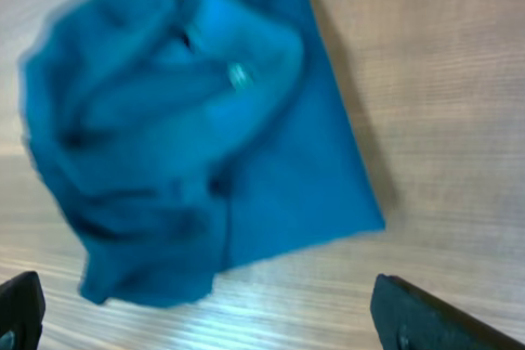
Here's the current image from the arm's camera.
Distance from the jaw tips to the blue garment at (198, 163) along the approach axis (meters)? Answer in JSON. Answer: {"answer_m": 0.149}
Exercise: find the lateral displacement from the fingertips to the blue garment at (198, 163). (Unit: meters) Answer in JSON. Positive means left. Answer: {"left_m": 0.012}
